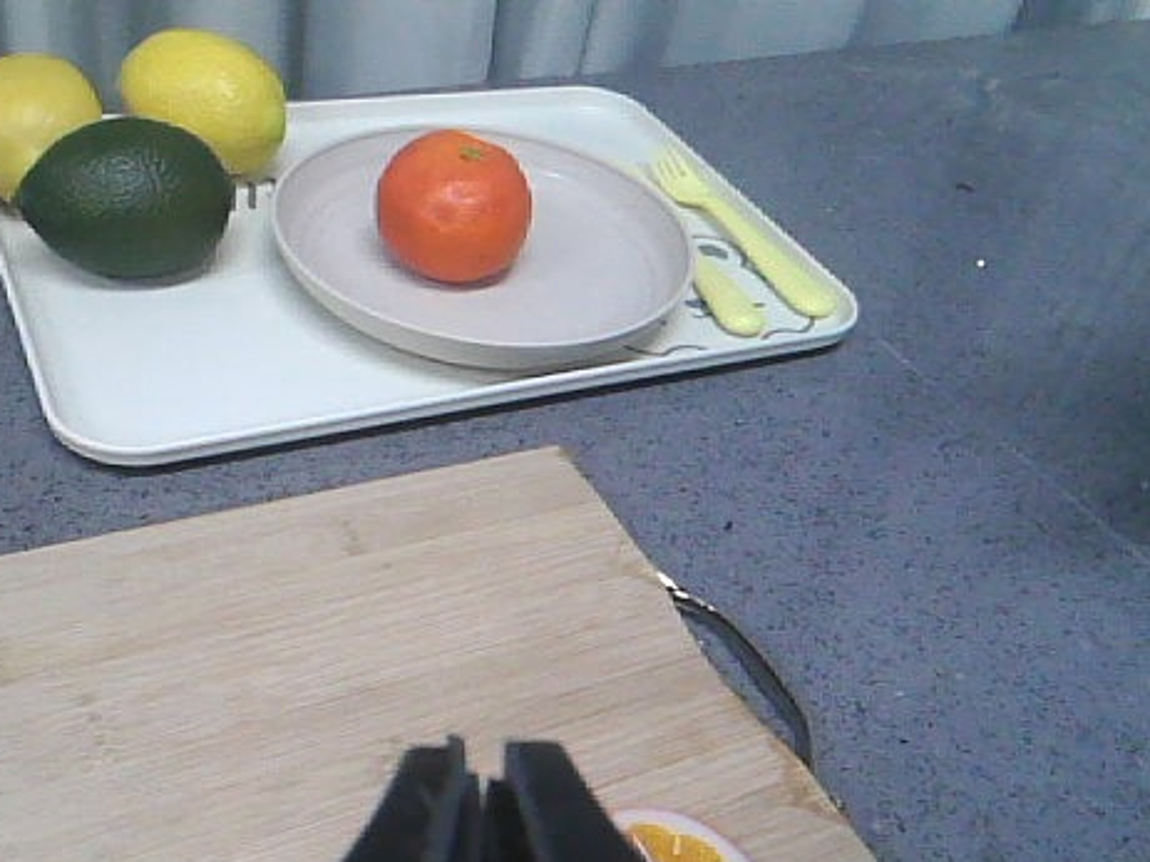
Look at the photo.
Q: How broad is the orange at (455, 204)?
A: 6.9 cm
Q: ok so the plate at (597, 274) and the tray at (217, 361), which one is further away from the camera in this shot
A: the plate
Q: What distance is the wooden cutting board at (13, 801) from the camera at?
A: 33.1 cm
